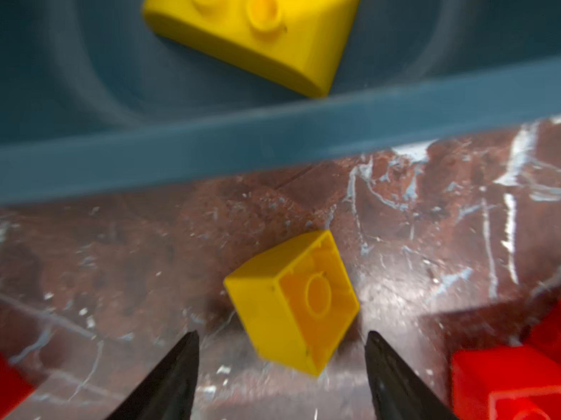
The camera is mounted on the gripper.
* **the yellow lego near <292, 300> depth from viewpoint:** 7.5 centimeters
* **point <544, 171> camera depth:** 9.2 centimeters
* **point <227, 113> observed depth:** 8.6 centimeters
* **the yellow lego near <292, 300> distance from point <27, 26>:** 11.0 centimeters
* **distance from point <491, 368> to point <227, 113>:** 13.0 centimeters
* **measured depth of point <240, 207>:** 9.5 centimeters
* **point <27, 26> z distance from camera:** 7.1 centimeters
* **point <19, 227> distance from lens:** 9.8 centimeters
